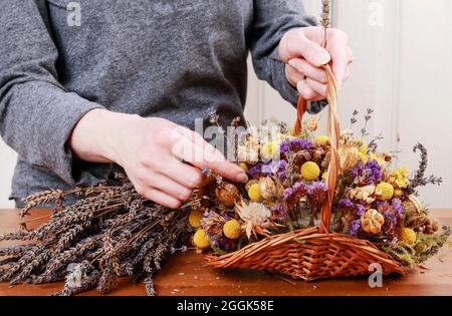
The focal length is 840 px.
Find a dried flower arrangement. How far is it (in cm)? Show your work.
Position in the image: (306, 190)
Edges: (204, 192), (439, 184)
Apparent span = √((439 − 204)² + (192 − 184)²) = 235 px
Actual span ≈ 27.9 cm
Depth = focal length × actual span ÷ apparent span = 840 × 27.9 ÷ 235 = 99.7 cm
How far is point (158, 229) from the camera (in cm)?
108.4
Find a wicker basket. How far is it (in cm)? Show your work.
Position in the image: (312, 240)
Edges: (298, 278), (328, 65)
Apparent span = √((328 − 298)² + (278 − 65)²) = 215 px
Actual span ≈ 24.8 cm
Depth = focal length × actual span ÷ apparent span = 840 × 24.8 ÷ 215 = 96.9 cm
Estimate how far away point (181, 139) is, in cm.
99.3
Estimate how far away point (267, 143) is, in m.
1.03
